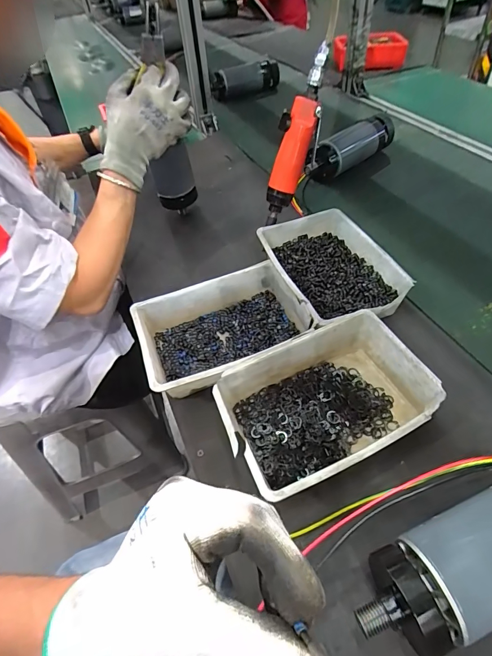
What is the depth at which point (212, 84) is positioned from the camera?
1116mm

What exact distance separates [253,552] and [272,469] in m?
0.205

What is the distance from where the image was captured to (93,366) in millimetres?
666

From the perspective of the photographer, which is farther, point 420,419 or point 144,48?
point 144,48

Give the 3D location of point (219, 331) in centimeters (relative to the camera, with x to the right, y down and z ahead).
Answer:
(-3.6, 0.5, 50.2)

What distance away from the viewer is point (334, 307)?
1.640 ft

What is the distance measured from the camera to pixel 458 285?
1.749ft

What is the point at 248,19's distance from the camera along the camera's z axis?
196.3 cm

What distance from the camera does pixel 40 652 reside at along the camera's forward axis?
0.691ft

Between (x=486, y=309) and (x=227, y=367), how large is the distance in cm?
36.5

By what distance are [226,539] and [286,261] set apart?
44.5 cm

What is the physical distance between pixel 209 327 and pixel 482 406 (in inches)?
13.27

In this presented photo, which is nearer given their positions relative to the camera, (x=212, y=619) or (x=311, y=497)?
(x=212, y=619)

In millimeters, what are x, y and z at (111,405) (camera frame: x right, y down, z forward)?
(-265, 154, 737)

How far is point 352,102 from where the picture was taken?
40.53 inches

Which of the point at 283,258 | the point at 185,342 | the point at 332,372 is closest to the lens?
the point at 332,372

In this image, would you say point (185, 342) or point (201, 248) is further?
point (201, 248)

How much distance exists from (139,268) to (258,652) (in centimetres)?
52.8

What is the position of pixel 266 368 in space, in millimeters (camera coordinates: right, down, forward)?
(22, 45, 417)

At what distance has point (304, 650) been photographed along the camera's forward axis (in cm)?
16.6

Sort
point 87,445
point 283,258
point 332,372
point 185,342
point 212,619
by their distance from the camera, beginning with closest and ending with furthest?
1. point 212,619
2. point 332,372
3. point 185,342
4. point 283,258
5. point 87,445

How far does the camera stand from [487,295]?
0.516m

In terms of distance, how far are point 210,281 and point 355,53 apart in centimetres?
90.5
